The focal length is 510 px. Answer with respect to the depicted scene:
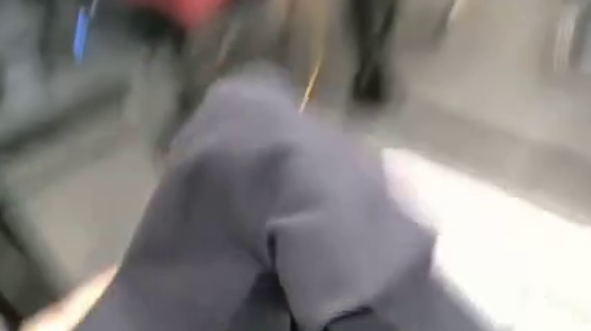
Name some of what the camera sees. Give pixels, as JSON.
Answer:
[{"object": "dark grey garment", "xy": [274, 258]}]

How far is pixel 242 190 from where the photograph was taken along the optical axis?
0.113m

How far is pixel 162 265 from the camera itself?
0.389ft

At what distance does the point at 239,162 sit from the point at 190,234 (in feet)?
0.069

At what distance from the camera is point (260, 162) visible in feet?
0.371

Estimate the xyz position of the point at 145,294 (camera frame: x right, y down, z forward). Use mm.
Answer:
(-36, 31, 117)

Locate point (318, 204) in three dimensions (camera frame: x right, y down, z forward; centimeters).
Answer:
(0.4, 0.8, 10.6)

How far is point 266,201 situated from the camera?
111 mm

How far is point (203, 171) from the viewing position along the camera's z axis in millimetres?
117

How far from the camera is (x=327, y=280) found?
9.3cm

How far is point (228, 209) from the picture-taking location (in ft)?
0.375

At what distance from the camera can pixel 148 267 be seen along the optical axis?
4.72 inches
